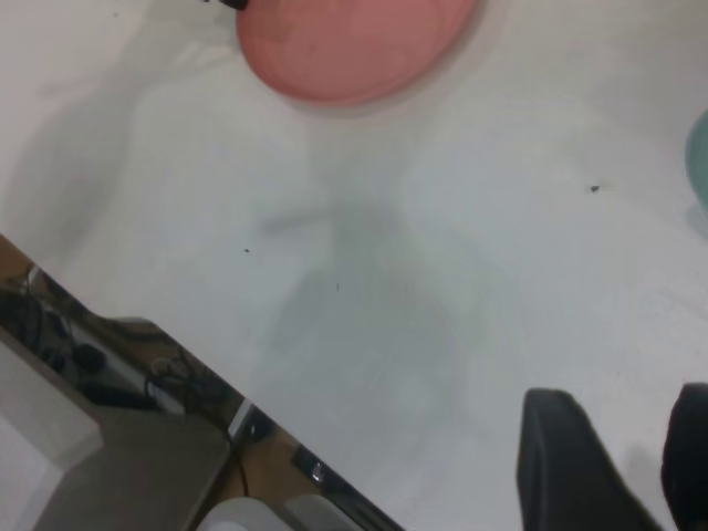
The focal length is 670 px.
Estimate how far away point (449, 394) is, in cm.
42.5
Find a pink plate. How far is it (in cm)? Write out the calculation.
Position in the image: (325, 52)
Opposite edges: (243, 52), (443, 52)
Size in pixels = 443 − 243 = 200 px
Actual size ≈ 16.3 cm
Distance = focal length × actual size / size in pixels = 670 × 16.3 / 200 = 54.6 cm
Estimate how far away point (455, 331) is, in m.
0.43
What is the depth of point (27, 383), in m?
1.08
